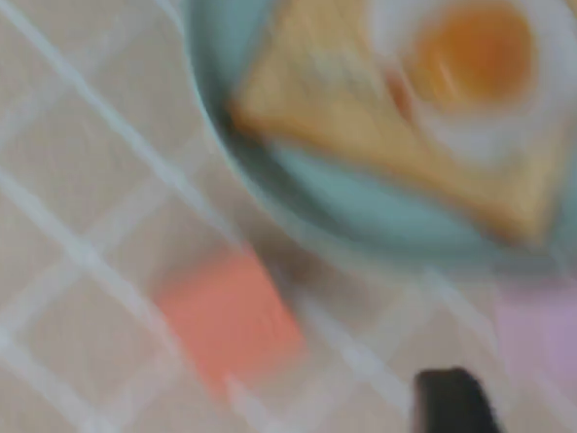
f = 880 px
What's the camera's distance to the surface at (409, 285) in cm?

about 31.5 cm

is the camera less than 19 cm away from the surface at (117, 322)
True or false?

false

At what distance from the camera does the surface at (33, 224) appear in cm?

about 28.4 cm

In this picture, how far from the camera is the surface at (563, 124) in cm?

about 30.6 cm

